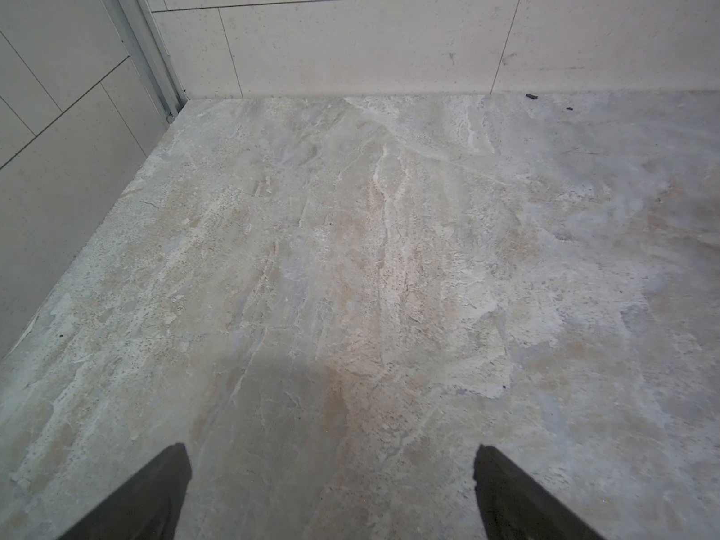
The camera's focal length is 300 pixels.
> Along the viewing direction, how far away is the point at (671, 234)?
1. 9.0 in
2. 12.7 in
1.
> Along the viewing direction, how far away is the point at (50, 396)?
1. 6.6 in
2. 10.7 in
1.
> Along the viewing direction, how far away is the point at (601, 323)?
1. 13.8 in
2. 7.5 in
2.
